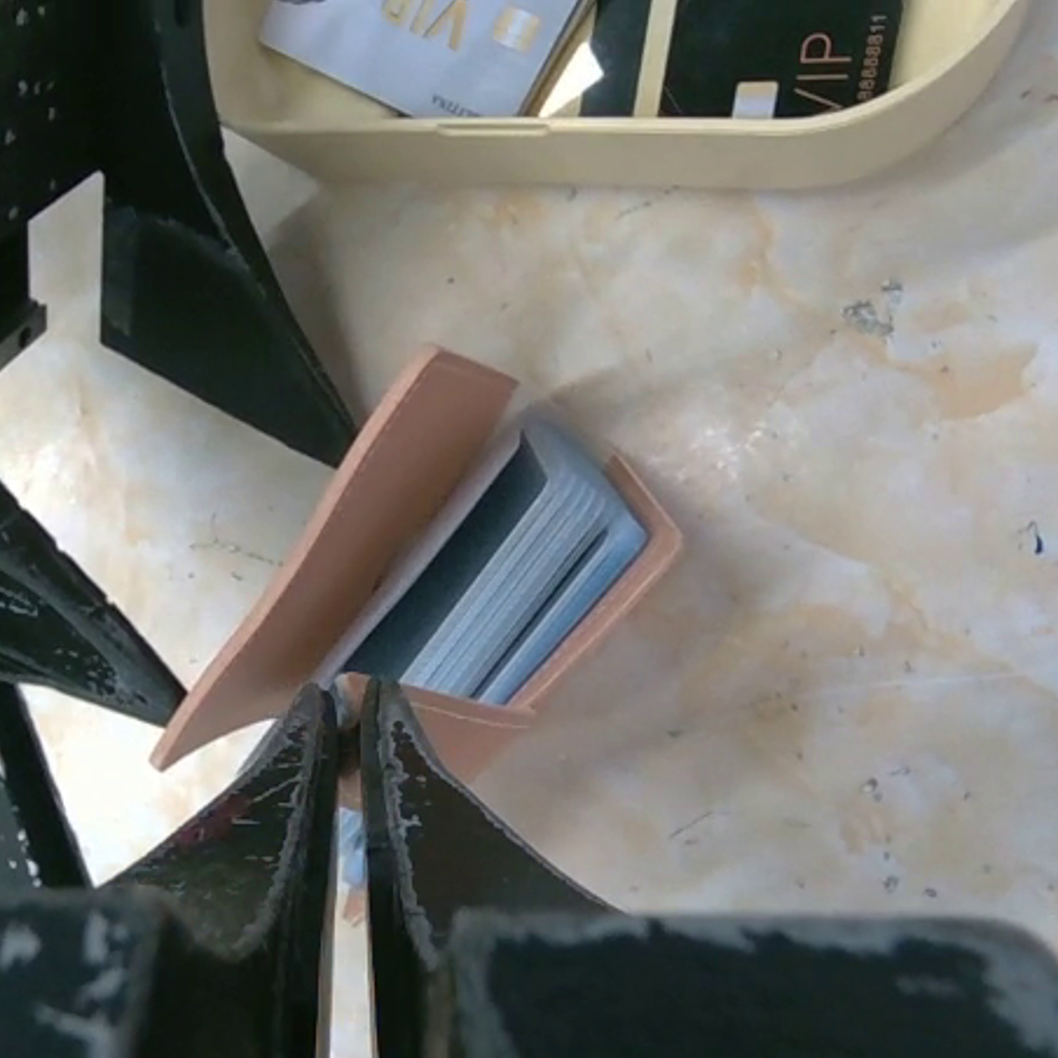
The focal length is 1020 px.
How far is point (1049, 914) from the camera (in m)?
0.204
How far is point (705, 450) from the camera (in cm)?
23.3
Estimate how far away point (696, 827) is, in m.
0.235
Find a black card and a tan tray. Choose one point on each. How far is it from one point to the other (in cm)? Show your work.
Black card: at (778, 57), depth ≈ 21.6 cm
Tan tray: at (452, 148), depth ≈ 22.6 cm
Difference in the image plane ≈ 7.1 cm
Depth difference = 22.6 - 21.6 = 1.0 cm
Straight-line distance = √(difference in the image plane² + depth difference²) = √(7.1² + 1.0²) = 7.2 cm
